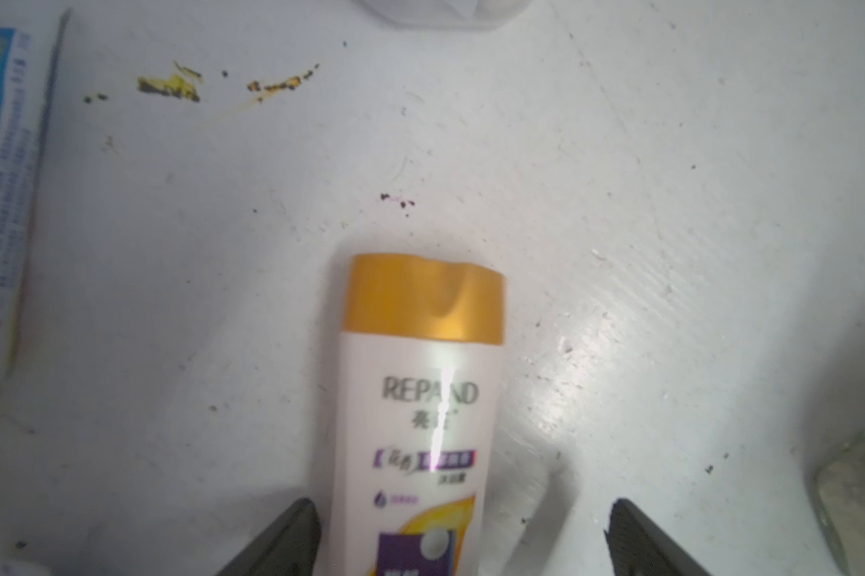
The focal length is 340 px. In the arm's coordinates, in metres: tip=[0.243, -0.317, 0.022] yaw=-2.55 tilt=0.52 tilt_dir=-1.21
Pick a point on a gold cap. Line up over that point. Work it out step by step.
Gold cap: pixel (410, 296)
Spot straight below the gripper: (449, 507)
Error right in the picture ≈ -0.011 m
Error up in the picture ≈ 0.054 m
Picture right, in the arm's axes = (cos(yaw), sin(yaw)) = (cos(-2.55), sin(-2.55)) = (-0.830, -0.558)
Picture up, in the arm's axes = (-sin(yaw), cos(yaw)) = (0.558, -0.830)
Move = error right * picture right + error up * picture up = -0.011 * (-0.830, -0.558) + 0.054 * (0.558, -0.830) = (0.039, -0.039) m
Goal = tip + move = (0.243, -0.317) + (0.039, -0.039) = (0.282, -0.356) m
Distance to move = sqrt(0.039^2 + (-0.039)^2) = 0.055 m
Lined up before the move (within 0.02 m)? 0.055 >= 0.02, so no
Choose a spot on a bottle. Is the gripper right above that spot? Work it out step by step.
Bottle: pixel (420, 354)
Spot straight below the gripper: (449, 507)
Error right in the picture ≈ -0.009 m
Error up in the picture ≈ 0.041 m
Picture right, in the arm's axes = (cos(yaw), sin(yaw)) = (cos(-2.55), sin(-2.55)) = (-0.830, -0.558)
Picture up, in the arm's axes = (-sin(yaw), cos(yaw)) = (0.558, -0.830)
Move = error right * picture right + error up * picture up = -0.009 * (-0.830, -0.558) + 0.041 * (0.558, -0.830) = (0.030, -0.029) m
Goal = tip + move = (0.243, -0.317) + (0.030, -0.029) = (0.273, -0.346) m
Distance to move = sqrt(0.030^2 + (-0.029)^2) = 0.042 m
Lined up (within 0.02 m)? 0.042 >= 0.02, so no
